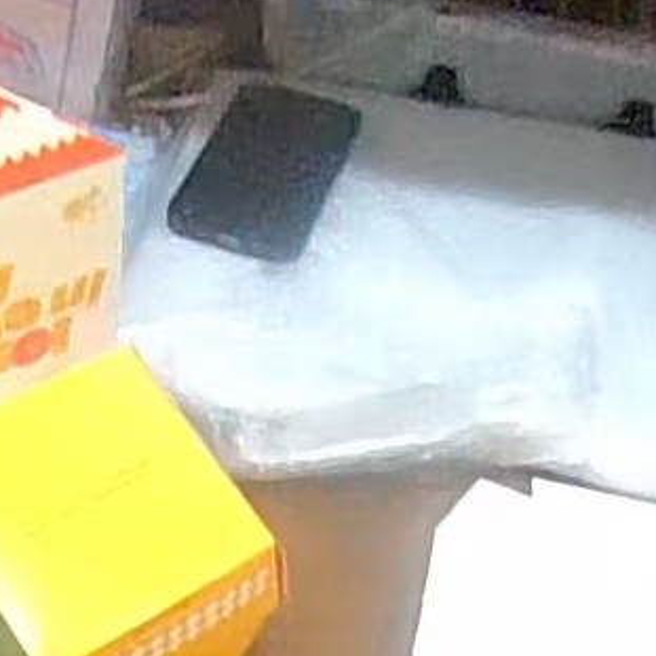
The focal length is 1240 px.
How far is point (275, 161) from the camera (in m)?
0.677
